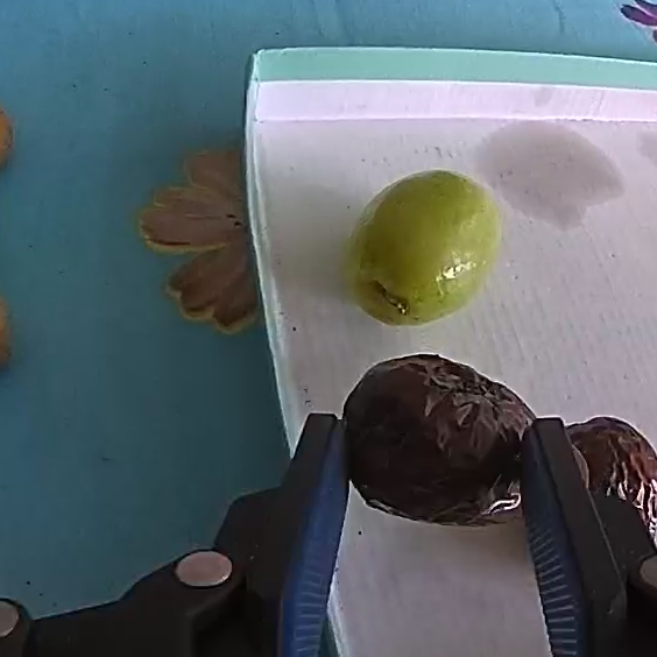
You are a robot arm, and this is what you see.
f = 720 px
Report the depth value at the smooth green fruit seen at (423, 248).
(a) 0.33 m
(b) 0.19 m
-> b
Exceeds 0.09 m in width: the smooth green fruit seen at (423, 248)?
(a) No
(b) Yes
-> a
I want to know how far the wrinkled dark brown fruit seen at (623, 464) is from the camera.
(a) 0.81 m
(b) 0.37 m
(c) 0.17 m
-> c
